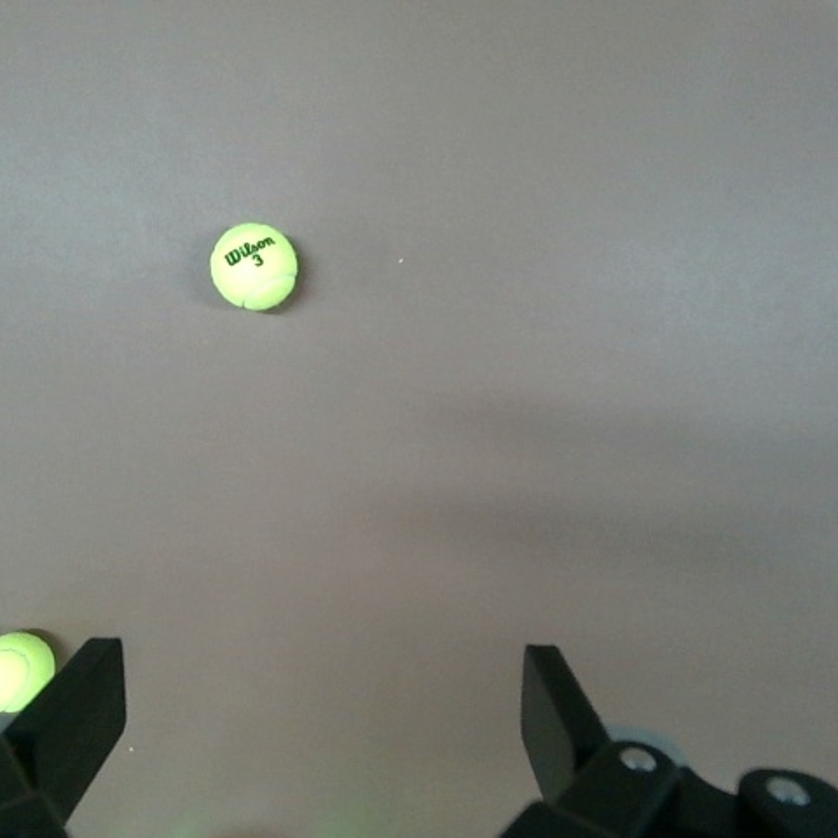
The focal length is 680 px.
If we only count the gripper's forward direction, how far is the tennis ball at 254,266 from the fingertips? Approx. 0.370 meters
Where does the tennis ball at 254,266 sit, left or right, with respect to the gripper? Left
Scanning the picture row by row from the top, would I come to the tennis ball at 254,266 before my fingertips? Yes
